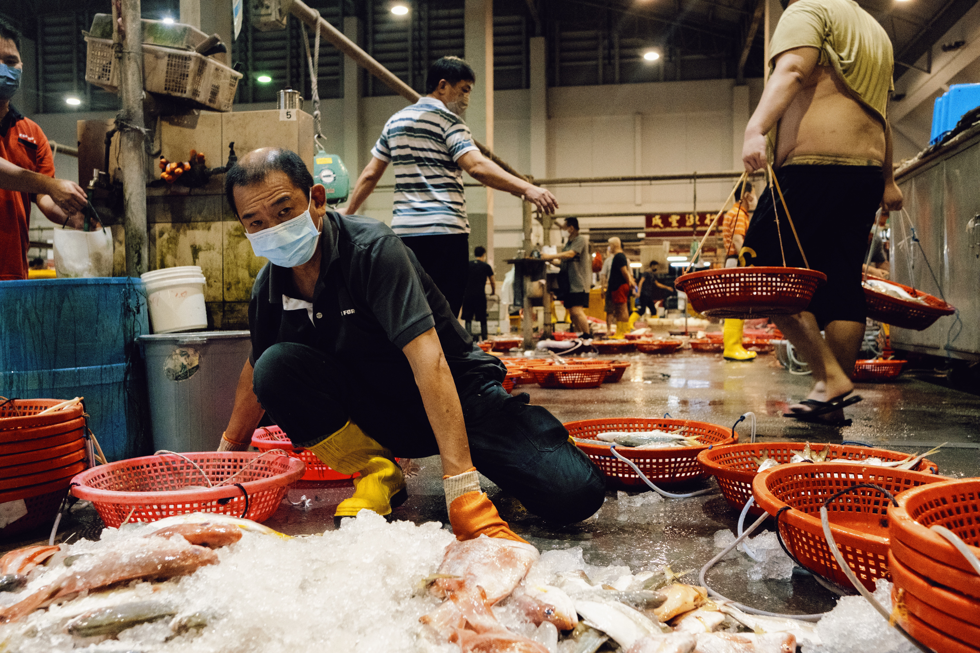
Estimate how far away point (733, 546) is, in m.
1.41
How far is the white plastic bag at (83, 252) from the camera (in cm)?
308.6
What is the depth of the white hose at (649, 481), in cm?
214.5
